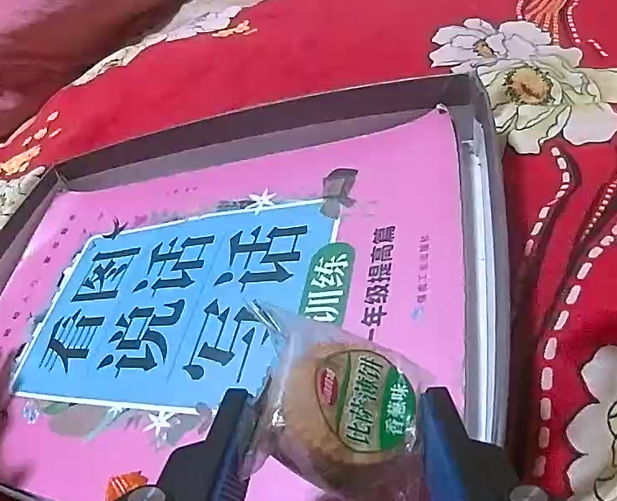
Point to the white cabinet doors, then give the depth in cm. I'd need a view that shows the white cabinet doors, and this one doesn't.
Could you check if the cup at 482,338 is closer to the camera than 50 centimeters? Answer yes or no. I can't spot any cup.
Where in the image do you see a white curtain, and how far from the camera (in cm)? I don't see the white curtain anywhere in the frame.
Let me know the depth of point 460,62. 31.9 centimeters.
